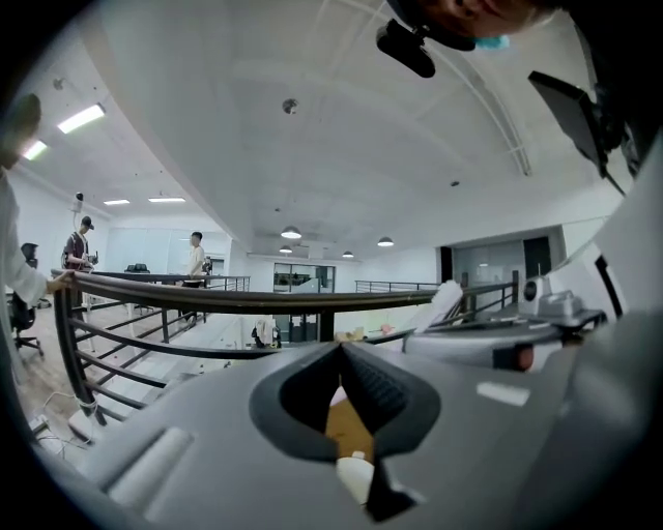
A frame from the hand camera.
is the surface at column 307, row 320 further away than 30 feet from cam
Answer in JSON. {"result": false}
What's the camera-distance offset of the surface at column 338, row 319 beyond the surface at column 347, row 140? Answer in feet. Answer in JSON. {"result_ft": 15.3}
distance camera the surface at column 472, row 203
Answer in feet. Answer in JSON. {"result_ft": 11.4}
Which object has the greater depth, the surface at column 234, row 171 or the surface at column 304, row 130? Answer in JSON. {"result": "surface at column 234, row 171"}
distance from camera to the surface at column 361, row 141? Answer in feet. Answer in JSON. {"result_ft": 7.8}
